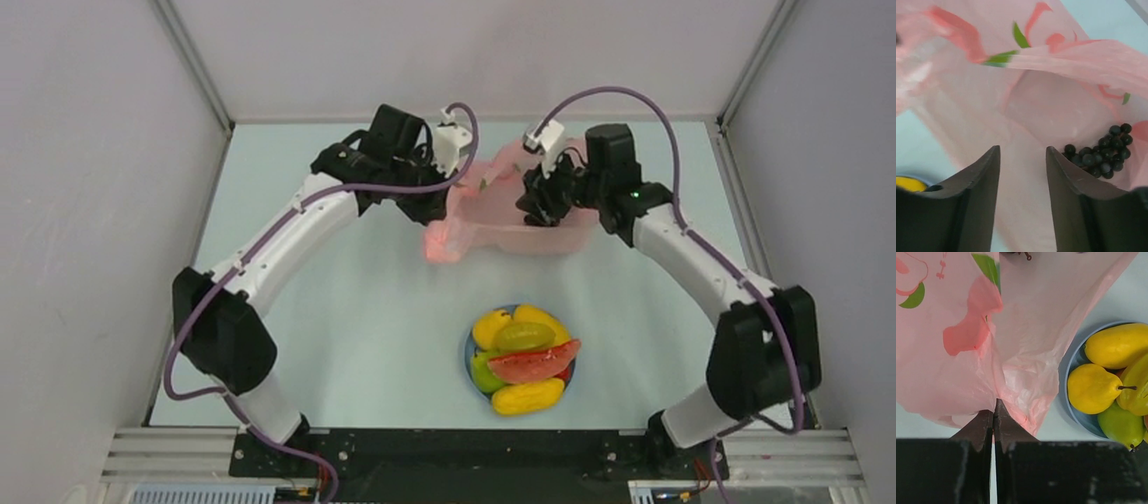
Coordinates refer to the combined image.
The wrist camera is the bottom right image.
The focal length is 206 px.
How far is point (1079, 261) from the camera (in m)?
0.325
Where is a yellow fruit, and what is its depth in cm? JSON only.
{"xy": [1123, 344], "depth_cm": 29.2}
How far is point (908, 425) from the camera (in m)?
0.343
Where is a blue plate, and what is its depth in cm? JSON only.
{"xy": [1081, 359], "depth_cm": 34.0}
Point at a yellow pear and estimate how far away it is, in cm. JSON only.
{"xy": [1091, 388], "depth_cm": 28.8}
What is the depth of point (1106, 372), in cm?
28.5
